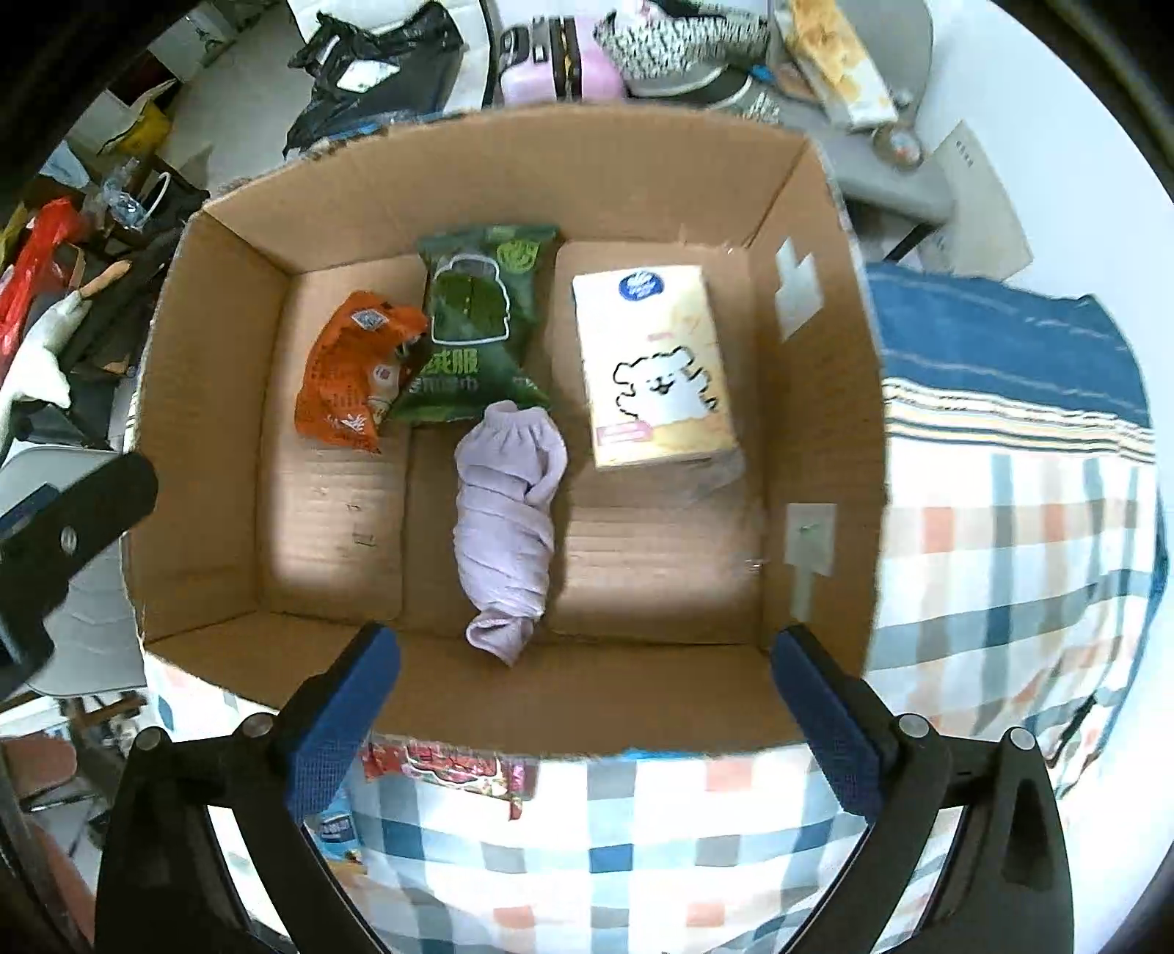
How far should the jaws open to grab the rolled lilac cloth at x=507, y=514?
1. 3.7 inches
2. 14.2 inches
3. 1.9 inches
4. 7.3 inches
3
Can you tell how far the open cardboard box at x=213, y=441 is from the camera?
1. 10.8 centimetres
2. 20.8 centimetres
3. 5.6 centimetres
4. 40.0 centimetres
2
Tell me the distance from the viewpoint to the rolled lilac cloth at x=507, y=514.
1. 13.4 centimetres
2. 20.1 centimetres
2
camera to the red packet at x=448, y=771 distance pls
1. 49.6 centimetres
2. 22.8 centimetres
2
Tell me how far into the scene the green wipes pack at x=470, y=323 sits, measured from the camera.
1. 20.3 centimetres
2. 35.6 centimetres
1
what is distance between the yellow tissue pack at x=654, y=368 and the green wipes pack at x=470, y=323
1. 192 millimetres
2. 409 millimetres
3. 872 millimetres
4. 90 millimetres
4
